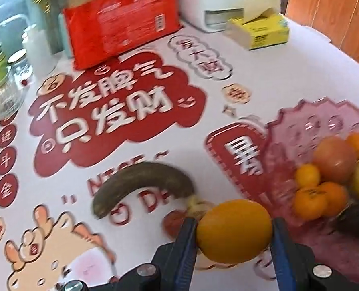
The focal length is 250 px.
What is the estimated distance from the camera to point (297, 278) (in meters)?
0.065

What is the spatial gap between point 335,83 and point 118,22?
495 millimetres

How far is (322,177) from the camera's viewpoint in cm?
27.0

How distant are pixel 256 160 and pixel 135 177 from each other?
0.169 metres

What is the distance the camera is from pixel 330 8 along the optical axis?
1525 mm

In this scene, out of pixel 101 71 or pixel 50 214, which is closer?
pixel 50 214

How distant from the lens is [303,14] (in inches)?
71.12

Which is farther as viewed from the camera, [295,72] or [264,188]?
[295,72]

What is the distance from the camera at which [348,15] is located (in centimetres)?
140.6

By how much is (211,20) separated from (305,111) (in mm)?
385

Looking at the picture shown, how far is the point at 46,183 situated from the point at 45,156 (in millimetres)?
54

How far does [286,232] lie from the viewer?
0.093m

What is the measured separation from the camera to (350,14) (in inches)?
54.46

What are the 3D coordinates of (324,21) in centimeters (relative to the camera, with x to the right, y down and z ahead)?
(116.7, -110.7, 164.6)

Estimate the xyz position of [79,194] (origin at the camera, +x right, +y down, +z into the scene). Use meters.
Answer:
(-0.141, 0.064, 0.319)

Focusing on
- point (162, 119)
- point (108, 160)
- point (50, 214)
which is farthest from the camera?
point (162, 119)

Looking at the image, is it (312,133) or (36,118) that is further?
(36,118)

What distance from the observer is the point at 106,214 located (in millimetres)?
291

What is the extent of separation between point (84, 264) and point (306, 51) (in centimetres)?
65.1

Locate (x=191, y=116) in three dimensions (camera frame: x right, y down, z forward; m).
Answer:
(0.018, -0.047, 0.399)

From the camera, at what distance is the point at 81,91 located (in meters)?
0.464

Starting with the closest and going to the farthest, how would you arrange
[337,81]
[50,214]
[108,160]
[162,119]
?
[50,214], [108,160], [162,119], [337,81]

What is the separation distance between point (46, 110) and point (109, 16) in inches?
8.94
